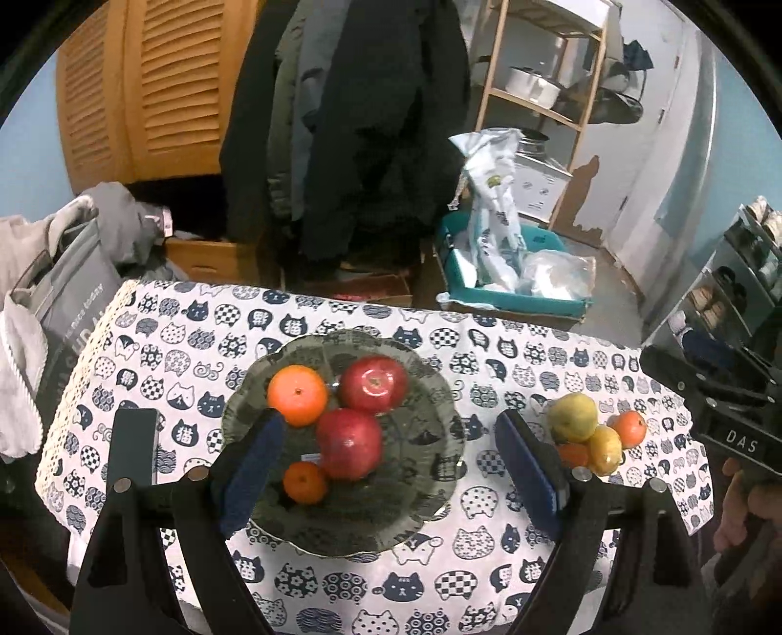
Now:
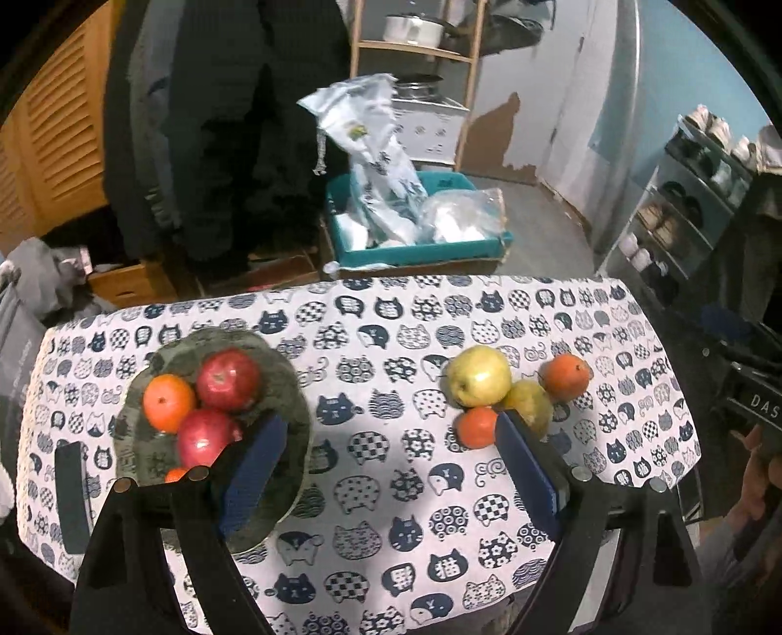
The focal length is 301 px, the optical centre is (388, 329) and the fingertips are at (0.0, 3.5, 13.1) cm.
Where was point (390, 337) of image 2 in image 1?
[508, 373]
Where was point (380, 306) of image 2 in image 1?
[501, 345]
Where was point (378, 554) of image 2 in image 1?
[490, 555]
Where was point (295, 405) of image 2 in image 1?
[430, 418]
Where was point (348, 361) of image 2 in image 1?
[479, 387]
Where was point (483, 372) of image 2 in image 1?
[583, 415]
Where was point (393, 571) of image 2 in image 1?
[501, 570]
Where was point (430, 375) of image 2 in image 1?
[535, 411]
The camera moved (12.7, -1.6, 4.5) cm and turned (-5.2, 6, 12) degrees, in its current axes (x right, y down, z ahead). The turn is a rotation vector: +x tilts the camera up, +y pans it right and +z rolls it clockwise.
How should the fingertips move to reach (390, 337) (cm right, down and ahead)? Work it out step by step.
Match in image 1: (508, 373)
Lens distortion: too large to triangulate
Depth by eye ≈ 36.5 cm
Right of the camera = (x - centre x) × depth / focal length = (390 - 388) × 36.5 / 301 = 0.2 cm
Down from the camera = (y - centre y) × depth / focal length = (337 - 329) × 36.5 / 301 = 1.0 cm
Offset = (right, down, depth) - fingertips = (0.2, 1.0, 36.5) - (0.0, 3.5, 13.1) = (0.2, -2.5, 23.4) cm
If I closed now, would that point be between the fingertips? no
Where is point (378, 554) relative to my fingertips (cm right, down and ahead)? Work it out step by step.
Match in image 1: (490, 555)
Lens distortion: too large to triangulate
Depth by eye ≈ 20.8 cm
Right of the camera ≈ -1.0 cm
Down from the camera ≈ 19.6 cm
Offset = (right, down, depth) - fingertips = (-1.0, 19.6, 20.8) - (0.0, 3.5, 13.1) = (-1.0, 16.1, 7.7) cm
If I closed now, would that point be between the fingertips? no
